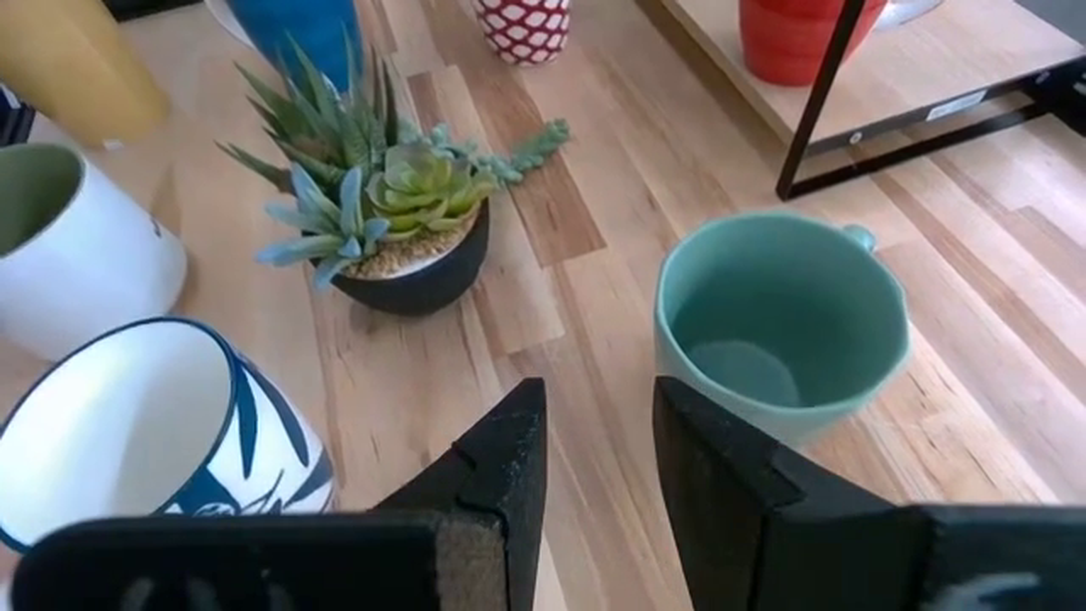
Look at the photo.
27 mm of clearance, enough for the plant @ (428,192)? Reply YES or NO. Answer: NO
Camera distance of the plant @ (428,192)? Answer: Approx. 274 mm
For this image, determine the depth of the mug @ (783,319). Answer: Approx. 261 mm
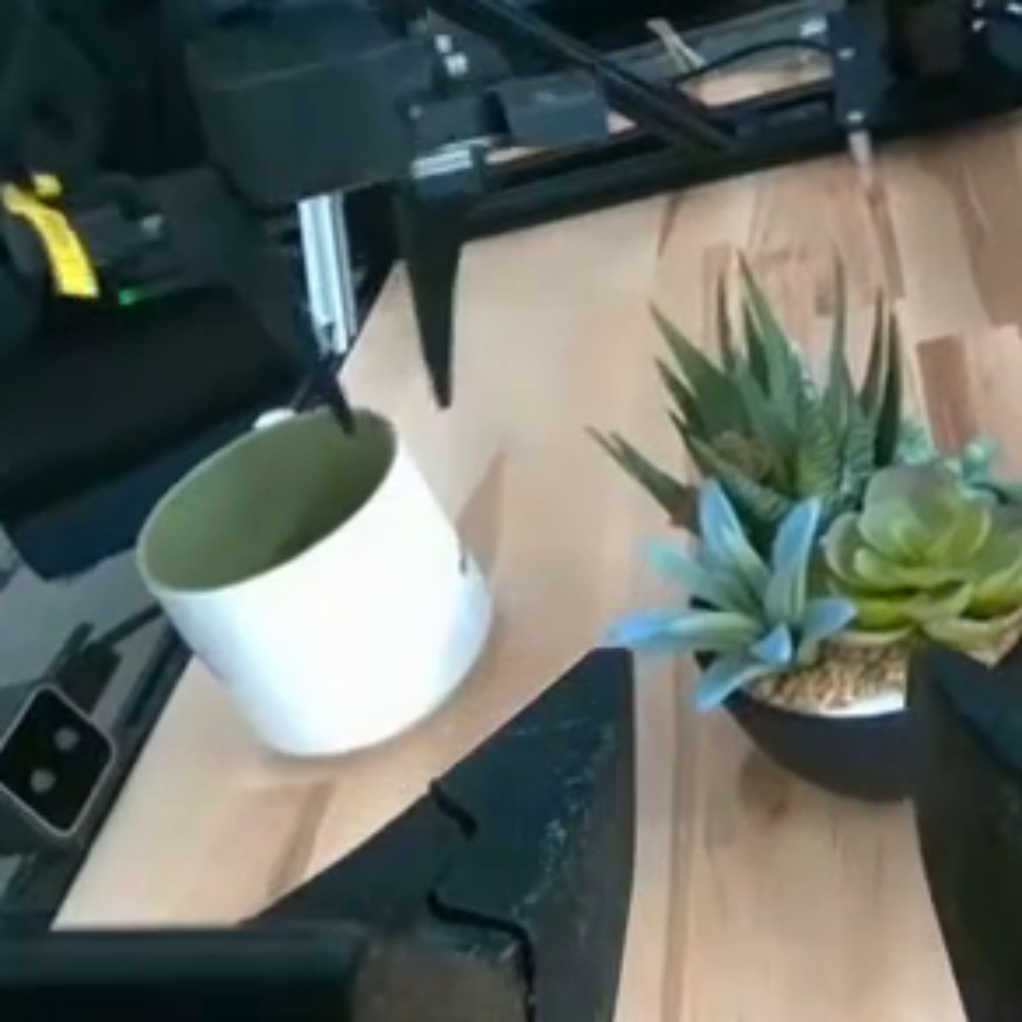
40 mm of clearance, enough for the white mug @ (306,565)? Reply YES or NO. Answer: NO
Camera distance of the white mug @ (306,565)? Answer: Approx. 349 mm
For this image, determine the depth of the spiky plant @ (785,432). Answer: Approx. 308 mm
